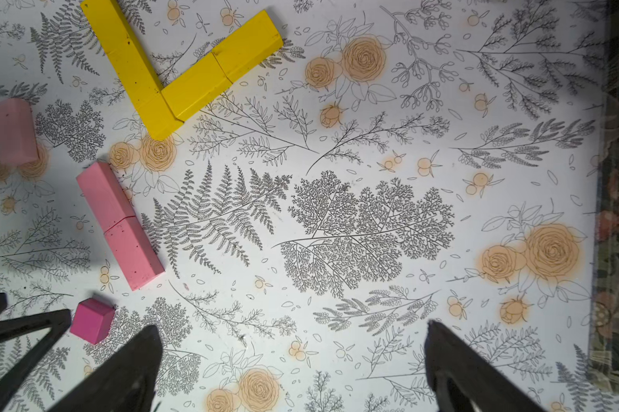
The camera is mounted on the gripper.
<question>After rotating the image 180 degrees, would the matte pink brick at (110,207) be shown lower than the pink block at (13,113)?
A) yes
B) no</question>
<answer>B</answer>
<question>Hooking the pink block at (13,113) and towing it leftward across the picture would take it which way, away from the centre or toward the centre?
A) toward the centre
B) away from the centre</question>
<answer>B</answer>
<question>If you listed the objects in the order a Hebrew reader scans a line, which comes last, the pink block at (13,113) or the matte pink brick at (110,207)?
A) the matte pink brick
B) the pink block</question>
<answer>B</answer>
